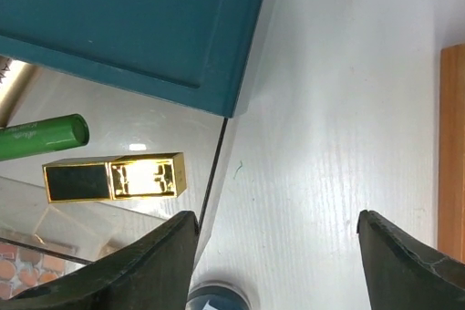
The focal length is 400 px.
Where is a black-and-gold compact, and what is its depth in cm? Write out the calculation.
Position in the image: (144, 176)
Endpoints: (113, 156), (116, 199)
Size in pixels = sqrt((116 - 113)^2 + (199 - 156)^2) = 43 px
Real size: about 2.4 cm
Distance = focal length * real size / size in pixels = 400 * 2.4 / 43 = 22.3 cm
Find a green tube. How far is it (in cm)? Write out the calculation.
Position in the image: (58, 133)
Endpoints: (21, 125), (27, 156)
Size in pixels = sqrt((27 - 21)^2 + (156 - 125)^2) = 32 px
Real size: about 1.8 cm
Distance = focal length * real size / size in pixels = 400 * 1.8 / 32 = 22.5 cm
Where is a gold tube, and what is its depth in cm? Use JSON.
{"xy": [13, 74], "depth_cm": 21.2}
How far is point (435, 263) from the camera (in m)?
0.09
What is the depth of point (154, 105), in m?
0.33
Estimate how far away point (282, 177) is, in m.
0.34
